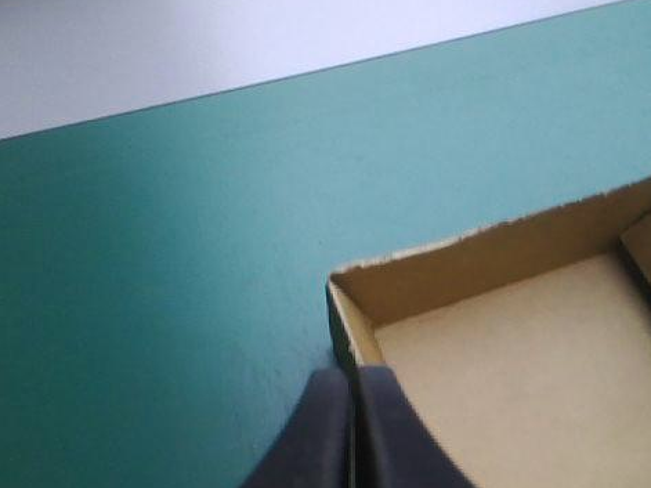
<question>How far is the spot at (x=472, y=364) from me, looking through this camera? Reply in plain English.</question>
<answer>49.3 centimetres from the camera.</answer>
<question>Let me know the depth of the box at (x=532, y=383). Reply in plain English.</question>
<answer>Maybe 48.4 centimetres.</answer>
